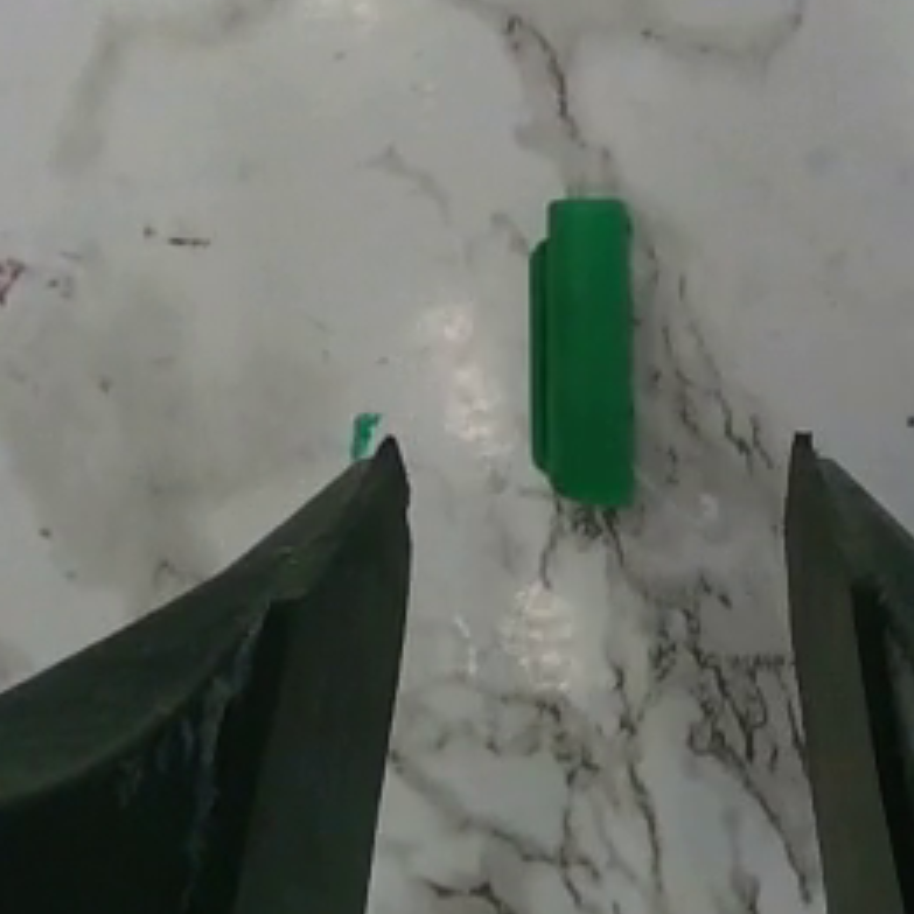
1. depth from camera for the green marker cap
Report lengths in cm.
19 cm
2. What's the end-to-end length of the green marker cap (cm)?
4 cm
